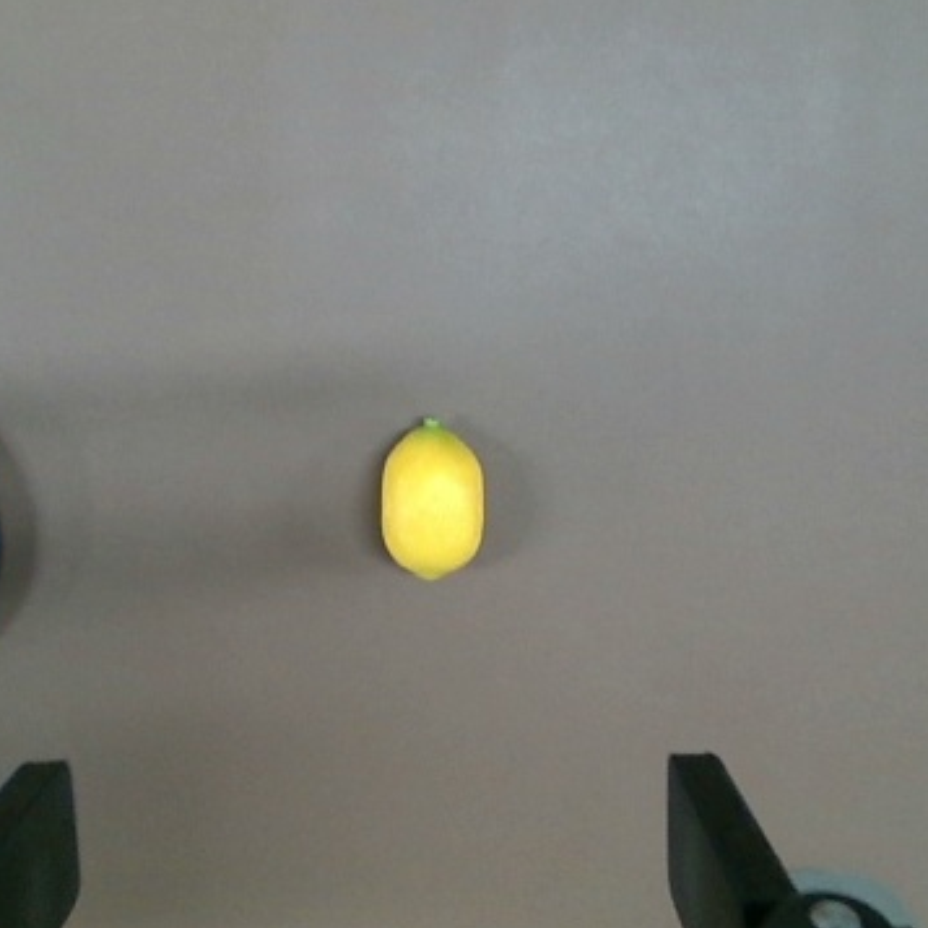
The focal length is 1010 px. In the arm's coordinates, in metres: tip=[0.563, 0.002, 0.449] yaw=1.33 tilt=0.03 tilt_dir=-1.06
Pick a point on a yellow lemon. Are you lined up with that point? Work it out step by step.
Yellow lemon: at (430, 471)
Spot straight below the gripper: (434, 399)
Offset right in the picture ~ -0.001 m
Offset up in the picture ~ -0.032 m
Picture right, in the arm's axes = (cos(yaw), sin(yaw)) = (cos(1.33), sin(1.33)) = (0.238, 0.971)
Picture up, in the arm's axes = (-sin(yaw), cos(yaw)) = (-0.971, 0.238)
Move = offset right * picture right + offset up * picture up = -0.001 * (0.238, 0.971) + (-0.032) * (-0.971, 0.238) = (0.031, -0.009) m
Target = tip + move = (0.563, 0.002) + (0.031, -0.009) = (0.594, -0.007) m
Distance to move = sqrt(0.031**2 + (-0.009)**2) = 0.032 m
Lined up (within 0.02 m)? 0.032 >= 0.02, so no
